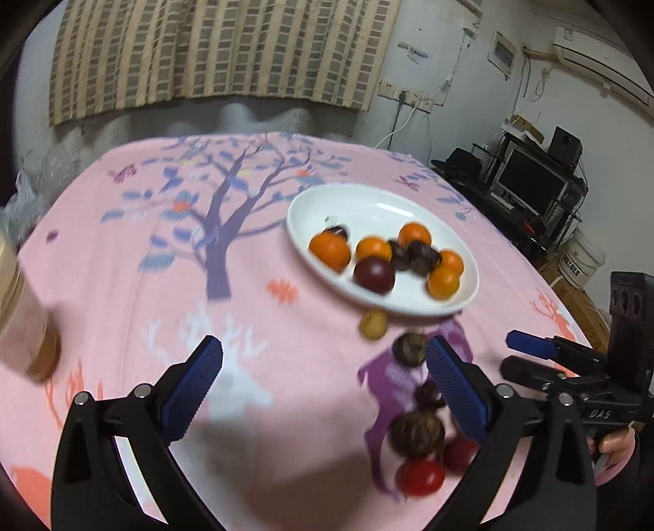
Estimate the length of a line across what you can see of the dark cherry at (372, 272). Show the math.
Real span: about 4.0 cm
Opposite edges: (355, 266), (394, 281)
Apparent span = sqrt((394 - 355)^2 + (281 - 266)^2) = 42 px
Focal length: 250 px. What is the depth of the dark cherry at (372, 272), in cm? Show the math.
Depth = focal length * real span / apparent span = 250 * 4.0 / 42 = 23.8 cm
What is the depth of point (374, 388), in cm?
18.5
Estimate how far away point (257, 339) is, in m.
0.194
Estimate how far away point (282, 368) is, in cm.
18.1
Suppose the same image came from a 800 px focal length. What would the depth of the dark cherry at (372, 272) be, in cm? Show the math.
Depth = focal length * real span / apparent span = 800 * 4.0 / 42 = 76.2 cm
